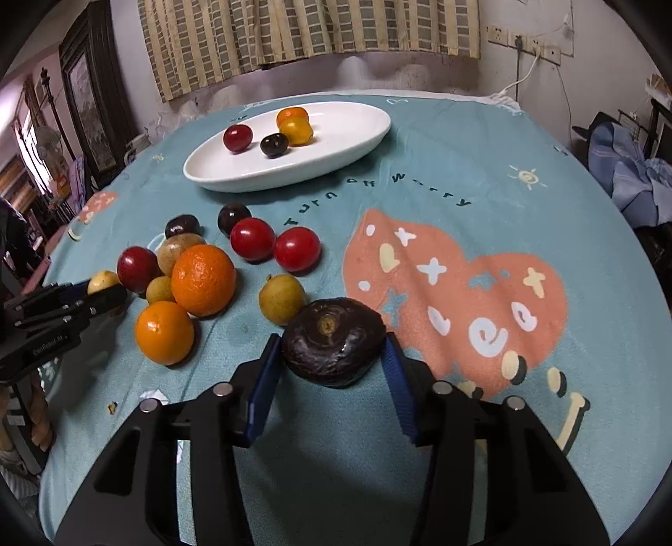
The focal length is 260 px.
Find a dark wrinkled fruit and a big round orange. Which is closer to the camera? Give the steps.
Dark wrinkled fruit: at (332, 342), depth ~ 10.7 cm
Big round orange: at (204, 271), depth ~ 13.6 cm
Compare the depths: 10.7 < 13.6
Closer to the camera: dark wrinkled fruit
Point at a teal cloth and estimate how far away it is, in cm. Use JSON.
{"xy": [332, 473], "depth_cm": 8.7}
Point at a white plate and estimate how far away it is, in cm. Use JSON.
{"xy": [348, 129], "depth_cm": 30.5}
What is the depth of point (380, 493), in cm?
7.7
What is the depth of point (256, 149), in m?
0.314
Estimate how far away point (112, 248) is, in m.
0.230
